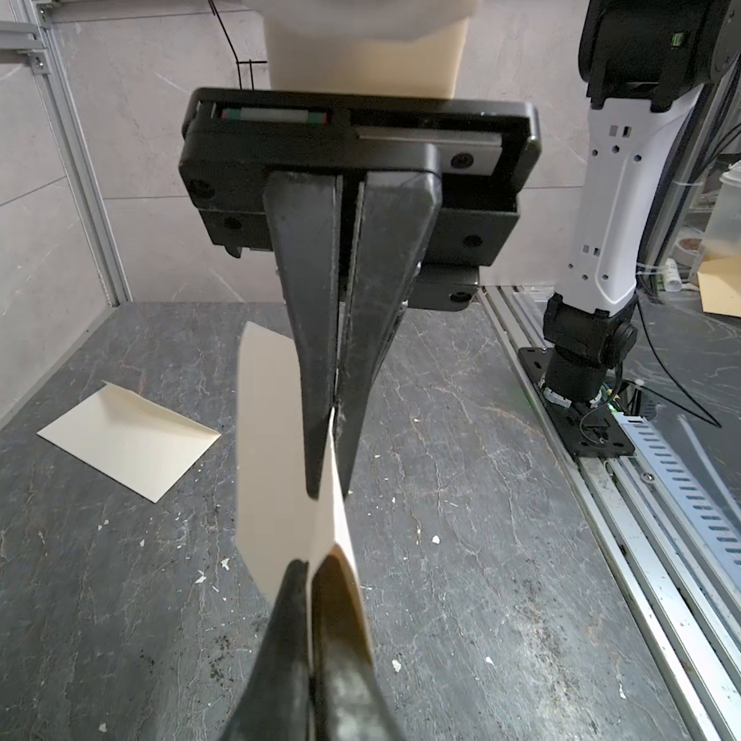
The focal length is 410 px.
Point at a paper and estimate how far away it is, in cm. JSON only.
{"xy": [126, 436], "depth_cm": 53.1}
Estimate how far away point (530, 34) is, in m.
0.604
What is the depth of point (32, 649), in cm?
34.1
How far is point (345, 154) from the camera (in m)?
0.106
